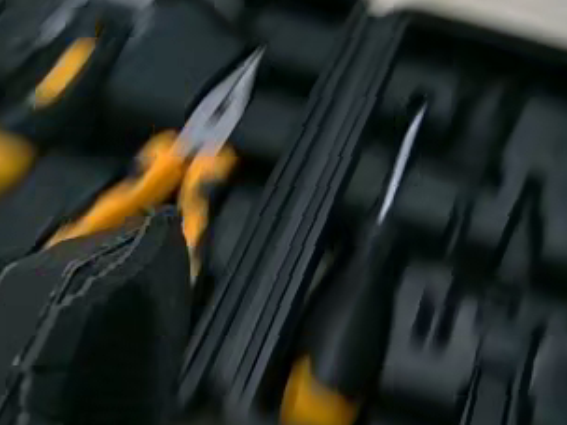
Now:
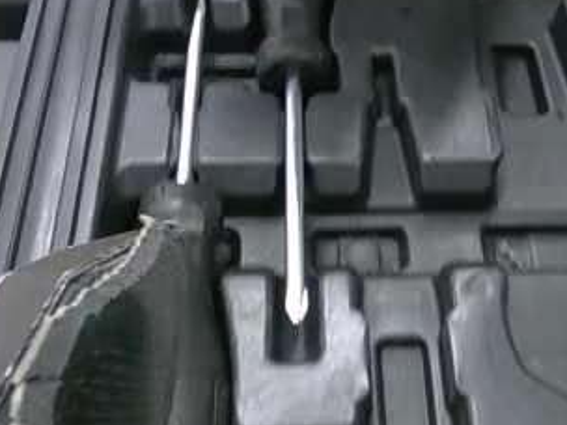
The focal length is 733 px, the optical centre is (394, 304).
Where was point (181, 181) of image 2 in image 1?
[383, 218]
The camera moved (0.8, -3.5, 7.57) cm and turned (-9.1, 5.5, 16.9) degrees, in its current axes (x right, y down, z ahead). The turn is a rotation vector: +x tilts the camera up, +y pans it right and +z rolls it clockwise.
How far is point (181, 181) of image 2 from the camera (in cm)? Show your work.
Match in image 1: (383, 218)
Lens distortion: small
Without the rotation = (383, 218) rotated by (9.1, -5.5, -16.9) degrees = (269, 115)
Shift in x = 269 - 181 = 88 px
Pixels from centre = 269 - 394 = -125 px
Depth = (focal length · move right - pixels from centre · move ahead) / shift = (733 · 0.8 - (-125) · 7.57) / 88 = (586.4 - (-946.25)) / 88 = 1532.65 / 88 = 17.4 cm
